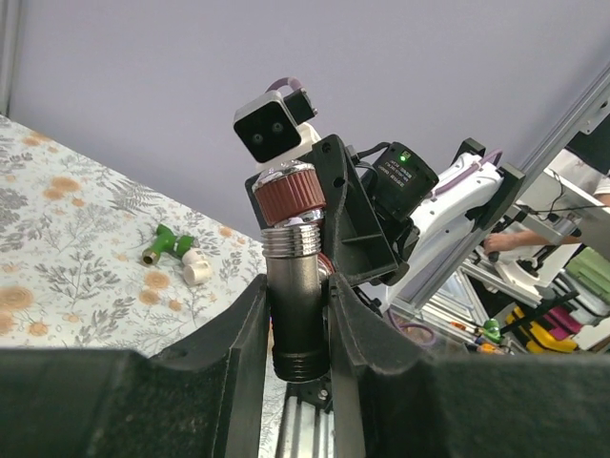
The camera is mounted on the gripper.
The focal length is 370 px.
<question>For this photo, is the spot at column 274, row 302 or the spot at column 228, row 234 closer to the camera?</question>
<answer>spot at column 274, row 302</answer>
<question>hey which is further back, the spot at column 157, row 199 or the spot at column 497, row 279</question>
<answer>spot at column 497, row 279</answer>
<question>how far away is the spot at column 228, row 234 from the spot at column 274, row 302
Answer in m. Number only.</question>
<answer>0.678</answer>
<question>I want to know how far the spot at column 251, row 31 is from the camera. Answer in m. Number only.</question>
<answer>0.681</answer>
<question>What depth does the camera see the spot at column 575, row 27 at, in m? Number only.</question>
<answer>0.646</answer>
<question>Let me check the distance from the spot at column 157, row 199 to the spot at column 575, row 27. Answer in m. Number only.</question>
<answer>0.841</answer>
